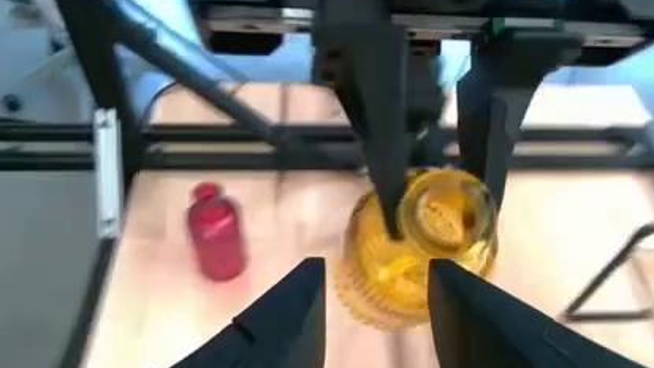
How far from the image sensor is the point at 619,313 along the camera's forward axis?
0.581 metres

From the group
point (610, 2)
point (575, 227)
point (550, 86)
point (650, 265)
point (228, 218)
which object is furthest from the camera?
point (550, 86)

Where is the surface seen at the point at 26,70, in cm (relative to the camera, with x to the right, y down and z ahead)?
(-123.3, -46.4, 211.8)

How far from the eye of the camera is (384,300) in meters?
0.184

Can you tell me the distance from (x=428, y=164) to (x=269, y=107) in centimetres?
26.3

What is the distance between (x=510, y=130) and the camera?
0.190 m

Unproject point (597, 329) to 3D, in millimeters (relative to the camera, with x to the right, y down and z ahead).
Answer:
(306, 164, 568)

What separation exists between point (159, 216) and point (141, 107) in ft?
0.707

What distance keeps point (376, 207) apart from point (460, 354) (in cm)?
11.0

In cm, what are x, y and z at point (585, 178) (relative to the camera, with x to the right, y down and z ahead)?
(36.7, -0.8, 71.8)

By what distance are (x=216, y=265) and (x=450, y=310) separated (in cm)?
50.1

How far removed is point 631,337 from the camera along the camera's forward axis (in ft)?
1.847

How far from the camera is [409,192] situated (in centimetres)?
18.5

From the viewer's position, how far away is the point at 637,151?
0.735 metres

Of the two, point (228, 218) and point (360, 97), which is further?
point (228, 218)

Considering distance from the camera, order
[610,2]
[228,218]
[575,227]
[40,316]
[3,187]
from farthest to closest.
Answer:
[3,187]
[40,316]
[575,227]
[228,218]
[610,2]

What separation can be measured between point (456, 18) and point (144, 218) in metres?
0.546

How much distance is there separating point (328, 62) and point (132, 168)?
0.568 m

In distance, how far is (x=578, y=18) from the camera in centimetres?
19.1

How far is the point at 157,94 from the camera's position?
78.3 cm

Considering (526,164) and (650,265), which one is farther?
(526,164)

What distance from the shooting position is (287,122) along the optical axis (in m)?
0.750

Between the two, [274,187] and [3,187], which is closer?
[274,187]
